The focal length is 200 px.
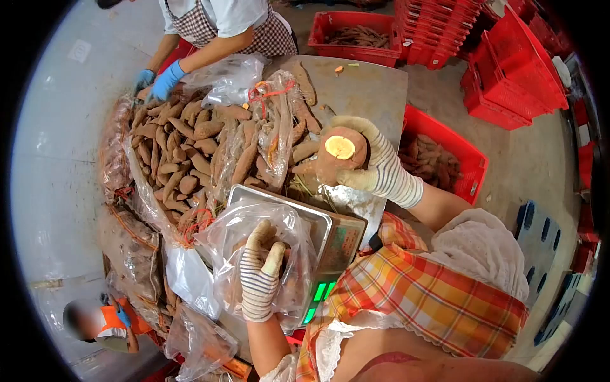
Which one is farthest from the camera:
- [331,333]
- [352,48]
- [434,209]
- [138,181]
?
[352,48]

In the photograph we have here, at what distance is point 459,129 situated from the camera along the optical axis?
43.56 inches

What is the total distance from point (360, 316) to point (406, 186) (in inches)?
7.41

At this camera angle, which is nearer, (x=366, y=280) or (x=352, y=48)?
(x=366, y=280)

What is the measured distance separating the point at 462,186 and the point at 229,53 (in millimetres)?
1294

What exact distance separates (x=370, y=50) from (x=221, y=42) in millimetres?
1027

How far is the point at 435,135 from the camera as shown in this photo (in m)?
0.93

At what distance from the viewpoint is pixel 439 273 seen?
15.4 cm

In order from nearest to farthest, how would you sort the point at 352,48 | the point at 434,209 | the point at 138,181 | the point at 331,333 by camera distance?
1. the point at 331,333
2. the point at 434,209
3. the point at 138,181
4. the point at 352,48

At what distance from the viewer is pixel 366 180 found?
22.2cm

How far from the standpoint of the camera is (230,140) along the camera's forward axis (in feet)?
1.75

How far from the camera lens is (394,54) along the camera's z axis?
91.1 centimetres

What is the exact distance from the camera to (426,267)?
17.9 centimetres

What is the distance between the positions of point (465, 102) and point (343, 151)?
1.52m

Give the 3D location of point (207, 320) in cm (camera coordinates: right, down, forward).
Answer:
(-39.4, 50.2, 55.4)

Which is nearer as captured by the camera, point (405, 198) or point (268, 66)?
point (405, 198)

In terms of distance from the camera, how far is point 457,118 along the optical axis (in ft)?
3.60

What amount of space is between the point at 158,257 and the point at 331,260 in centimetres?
80.7

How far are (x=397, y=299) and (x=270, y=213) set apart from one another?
243 millimetres

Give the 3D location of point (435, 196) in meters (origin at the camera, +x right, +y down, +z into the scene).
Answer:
(0.195, 0.009, 0.255)

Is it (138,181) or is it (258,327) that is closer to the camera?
(258,327)

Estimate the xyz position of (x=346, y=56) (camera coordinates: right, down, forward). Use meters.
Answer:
(0.237, -0.870, 1.035)

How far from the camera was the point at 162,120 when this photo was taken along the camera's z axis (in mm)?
534
